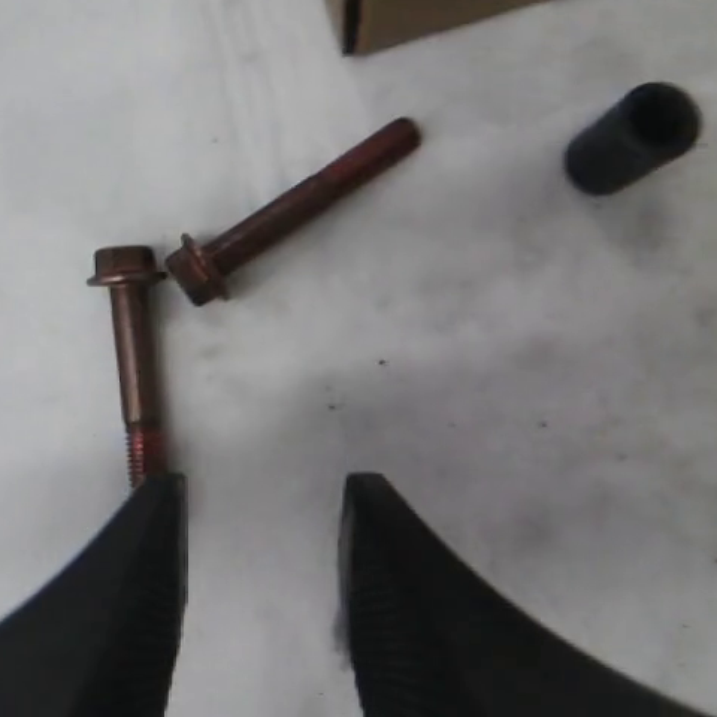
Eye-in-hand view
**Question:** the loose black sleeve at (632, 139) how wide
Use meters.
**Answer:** I'd estimate 0.017 metres.

